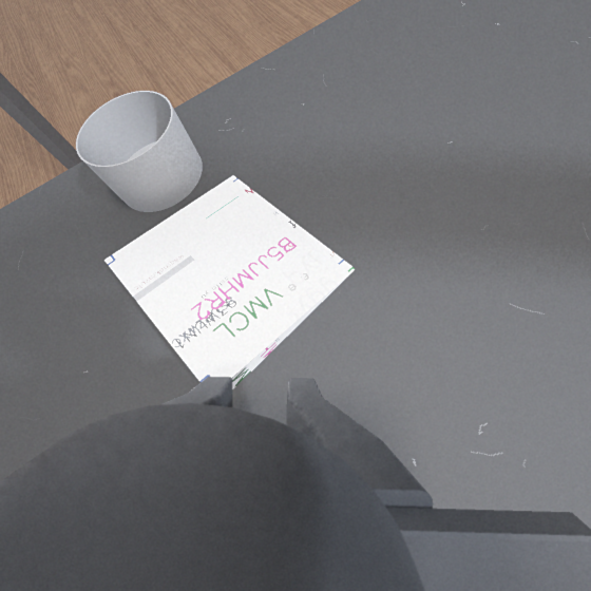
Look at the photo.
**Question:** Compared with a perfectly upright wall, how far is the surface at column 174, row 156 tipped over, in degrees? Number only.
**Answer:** 0

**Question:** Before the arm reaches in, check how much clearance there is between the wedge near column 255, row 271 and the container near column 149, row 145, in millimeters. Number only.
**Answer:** 14

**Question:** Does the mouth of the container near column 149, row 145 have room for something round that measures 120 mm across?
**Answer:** No

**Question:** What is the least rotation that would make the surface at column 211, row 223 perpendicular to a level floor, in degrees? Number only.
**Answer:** 82

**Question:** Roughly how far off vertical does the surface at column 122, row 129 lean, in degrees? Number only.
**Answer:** 0

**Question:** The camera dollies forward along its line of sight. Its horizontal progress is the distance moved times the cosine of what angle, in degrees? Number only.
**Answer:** 64

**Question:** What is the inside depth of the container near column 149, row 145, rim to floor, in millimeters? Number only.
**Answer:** 41

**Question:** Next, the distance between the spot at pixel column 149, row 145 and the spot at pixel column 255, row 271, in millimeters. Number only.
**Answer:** 161

